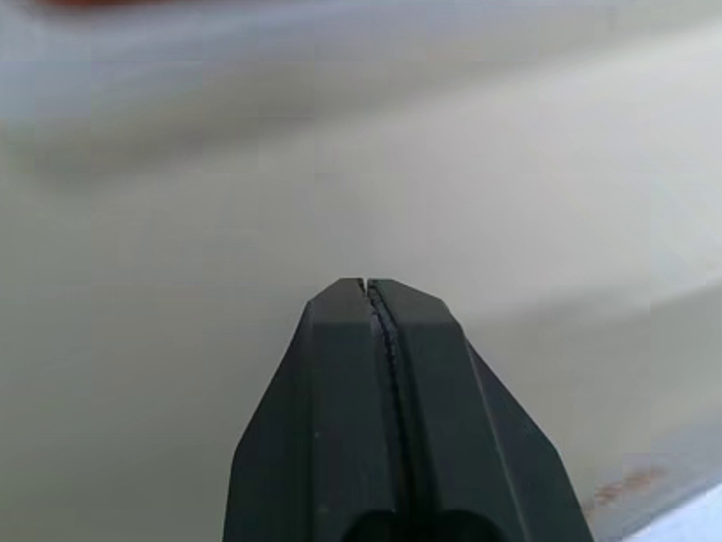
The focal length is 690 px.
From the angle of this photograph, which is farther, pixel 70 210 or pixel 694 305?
pixel 694 305

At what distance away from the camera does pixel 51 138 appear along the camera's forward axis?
9.2 centimetres

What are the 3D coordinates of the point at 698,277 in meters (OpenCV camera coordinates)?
(0.065, 0.001, 0.138)

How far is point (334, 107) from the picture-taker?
11.0cm

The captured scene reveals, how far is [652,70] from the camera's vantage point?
0.145 meters

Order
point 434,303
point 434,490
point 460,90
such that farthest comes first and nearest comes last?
point 460,90
point 434,303
point 434,490

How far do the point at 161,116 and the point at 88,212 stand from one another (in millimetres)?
18

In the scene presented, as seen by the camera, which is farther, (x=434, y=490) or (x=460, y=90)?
(x=460, y=90)

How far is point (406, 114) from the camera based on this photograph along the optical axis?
0.116m

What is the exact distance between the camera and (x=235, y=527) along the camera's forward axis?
61 millimetres

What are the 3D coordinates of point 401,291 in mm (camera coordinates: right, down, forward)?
(5, 2, 87)

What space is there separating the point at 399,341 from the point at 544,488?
21 mm

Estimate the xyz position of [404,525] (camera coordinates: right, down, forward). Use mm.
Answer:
(4, 22, 62)

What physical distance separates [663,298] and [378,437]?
3.43 inches

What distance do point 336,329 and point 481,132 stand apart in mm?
59

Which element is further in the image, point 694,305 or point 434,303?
point 694,305

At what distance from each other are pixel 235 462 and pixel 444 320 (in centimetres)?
2.8

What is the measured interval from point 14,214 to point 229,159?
3.1 cm

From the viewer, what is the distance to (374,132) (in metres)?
0.113

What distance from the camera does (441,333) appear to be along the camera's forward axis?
0.077m

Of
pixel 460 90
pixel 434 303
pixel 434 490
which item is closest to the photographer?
pixel 434 490

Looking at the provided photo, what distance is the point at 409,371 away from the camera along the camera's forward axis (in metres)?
0.072

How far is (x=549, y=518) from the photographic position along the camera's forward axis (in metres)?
0.062
